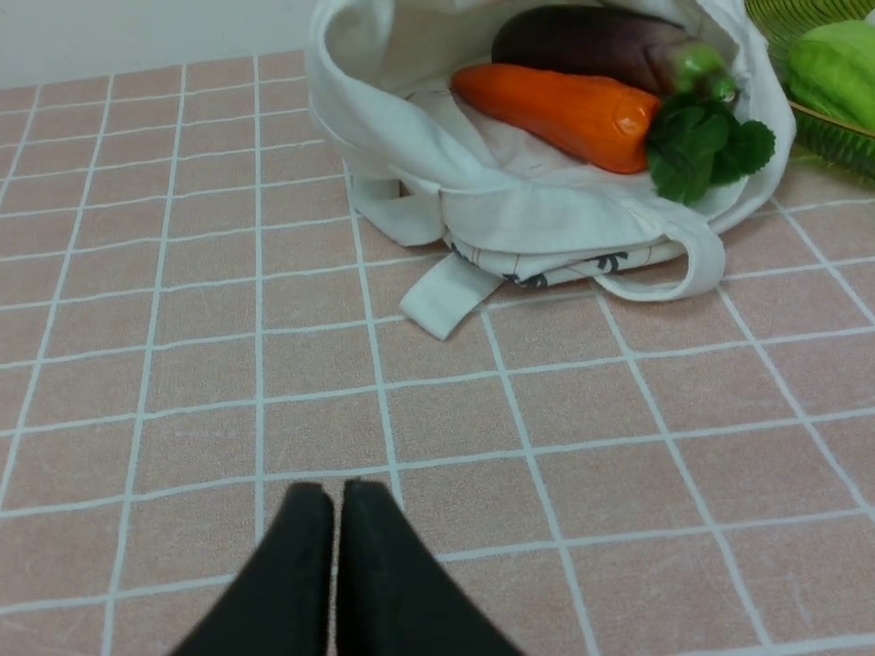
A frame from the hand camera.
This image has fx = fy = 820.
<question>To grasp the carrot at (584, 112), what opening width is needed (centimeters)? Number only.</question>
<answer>3.3</answer>
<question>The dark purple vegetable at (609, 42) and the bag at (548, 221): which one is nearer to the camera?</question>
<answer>bag</answer>
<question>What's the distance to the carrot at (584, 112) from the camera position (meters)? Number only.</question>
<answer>0.386</answer>
